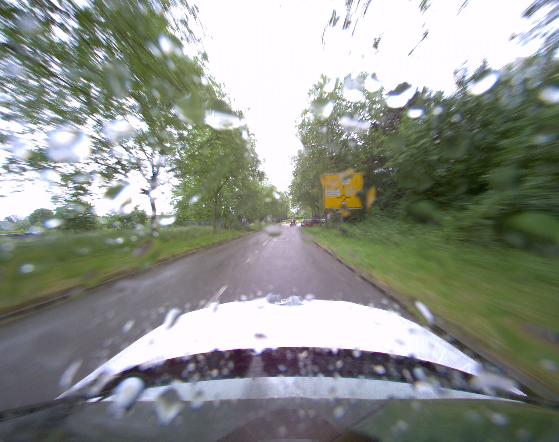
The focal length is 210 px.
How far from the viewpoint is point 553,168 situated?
6.91 metres

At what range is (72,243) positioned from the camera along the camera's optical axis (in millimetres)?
8385

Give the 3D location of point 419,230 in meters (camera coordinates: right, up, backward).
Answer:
(6.29, -0.50, -9.68)

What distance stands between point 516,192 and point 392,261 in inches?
168

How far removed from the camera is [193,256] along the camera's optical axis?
32.3ft

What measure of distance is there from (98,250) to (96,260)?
2295mm

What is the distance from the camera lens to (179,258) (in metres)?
9.56

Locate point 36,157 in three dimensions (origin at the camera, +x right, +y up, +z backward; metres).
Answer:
(-11.67, 2.89, -9.89)

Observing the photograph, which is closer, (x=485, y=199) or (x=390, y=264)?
(x=390, y=264)

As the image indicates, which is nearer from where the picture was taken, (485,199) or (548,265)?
(548,265)

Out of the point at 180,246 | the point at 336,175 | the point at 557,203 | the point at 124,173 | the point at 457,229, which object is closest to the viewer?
the point at 557,203

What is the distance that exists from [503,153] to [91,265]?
59.3 ft

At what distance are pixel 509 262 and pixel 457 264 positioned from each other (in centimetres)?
107

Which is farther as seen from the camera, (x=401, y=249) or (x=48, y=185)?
(x=48, y=185)

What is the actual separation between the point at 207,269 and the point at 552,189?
1091cm

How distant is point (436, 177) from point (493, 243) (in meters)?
4.47

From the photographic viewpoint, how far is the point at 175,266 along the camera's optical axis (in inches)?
302

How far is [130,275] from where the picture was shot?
6.46m

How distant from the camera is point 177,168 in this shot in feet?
37.1

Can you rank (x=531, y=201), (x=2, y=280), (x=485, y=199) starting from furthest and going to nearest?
(x=485, y=199) > (x=531, y=201) > (x=2, y=280)

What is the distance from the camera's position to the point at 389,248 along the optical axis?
8.71 meters

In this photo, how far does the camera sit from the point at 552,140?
7741 millimetres

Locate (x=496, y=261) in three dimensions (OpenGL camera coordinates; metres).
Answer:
(5.35, -1.03, -5.26)
